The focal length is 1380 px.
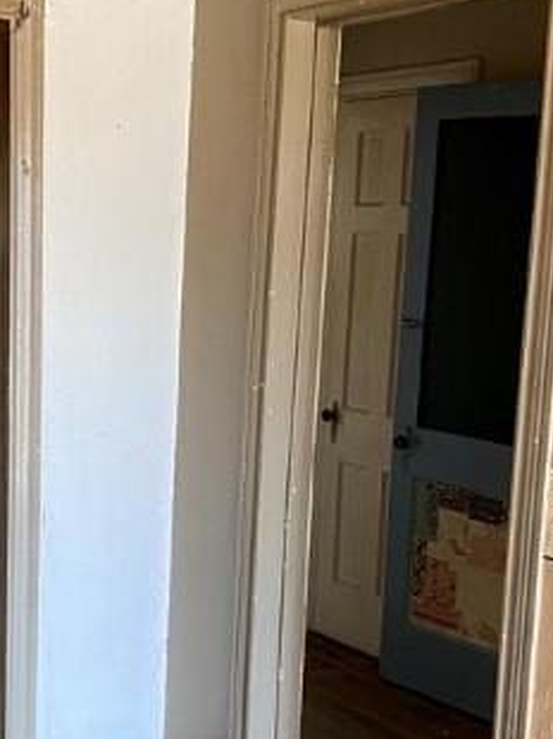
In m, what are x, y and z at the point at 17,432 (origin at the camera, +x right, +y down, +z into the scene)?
(-0.64, 0.16, 3.36)

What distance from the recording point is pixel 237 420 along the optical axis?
3408 millimetres

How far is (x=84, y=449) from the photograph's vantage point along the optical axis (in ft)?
11.4

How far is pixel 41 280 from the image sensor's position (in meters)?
3.35

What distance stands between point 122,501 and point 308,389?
1.97 feet

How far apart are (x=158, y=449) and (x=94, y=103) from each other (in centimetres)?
89

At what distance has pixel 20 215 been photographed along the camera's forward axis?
330 centimetres

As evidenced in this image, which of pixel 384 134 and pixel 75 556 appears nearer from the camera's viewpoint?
pixel 75 556

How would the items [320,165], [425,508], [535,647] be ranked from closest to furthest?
1. [535,647]
2. [320,165]
3. [425,508]

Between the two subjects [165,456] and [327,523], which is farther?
[327,523]

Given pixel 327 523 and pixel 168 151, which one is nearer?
pixel 168 151

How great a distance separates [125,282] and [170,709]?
3.78ft

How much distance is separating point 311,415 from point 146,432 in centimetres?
48

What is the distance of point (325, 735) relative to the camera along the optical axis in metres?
4.24

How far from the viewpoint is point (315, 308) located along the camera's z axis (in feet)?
10.9

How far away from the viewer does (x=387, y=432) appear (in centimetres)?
490

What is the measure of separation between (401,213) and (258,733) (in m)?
2.08

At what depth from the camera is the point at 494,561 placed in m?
4.33

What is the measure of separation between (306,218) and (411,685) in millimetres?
2007

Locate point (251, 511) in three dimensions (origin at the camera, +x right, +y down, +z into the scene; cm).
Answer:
(-6, 35, 335)

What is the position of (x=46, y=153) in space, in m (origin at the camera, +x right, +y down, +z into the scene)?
(-0.55, -0.52, 3.33)

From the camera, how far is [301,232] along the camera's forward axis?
10.8 ft

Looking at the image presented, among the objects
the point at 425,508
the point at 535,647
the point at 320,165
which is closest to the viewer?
the point at 535,647
